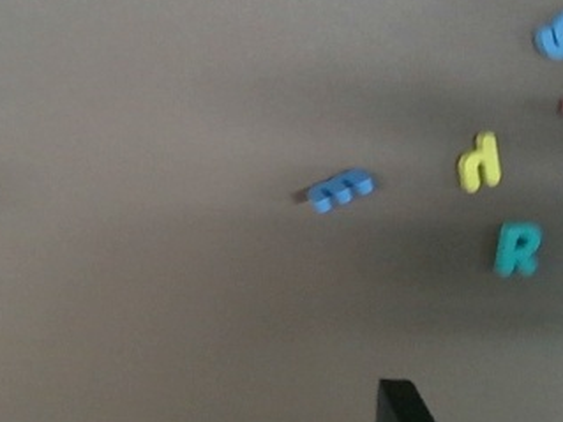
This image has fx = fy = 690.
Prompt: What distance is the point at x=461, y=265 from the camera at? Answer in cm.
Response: Approximately 47.5 centimetres.

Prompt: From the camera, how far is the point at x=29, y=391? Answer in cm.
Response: Approximately 42.8 centimetres.

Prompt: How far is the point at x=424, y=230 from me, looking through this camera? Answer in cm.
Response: Approximately 46.0 centimetres.

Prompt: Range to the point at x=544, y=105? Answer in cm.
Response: Approximately 45.1 centimetres.

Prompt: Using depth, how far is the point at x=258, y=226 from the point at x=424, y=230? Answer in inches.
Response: Approximately 4.4 inches.

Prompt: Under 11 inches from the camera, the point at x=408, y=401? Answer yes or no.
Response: Yes.

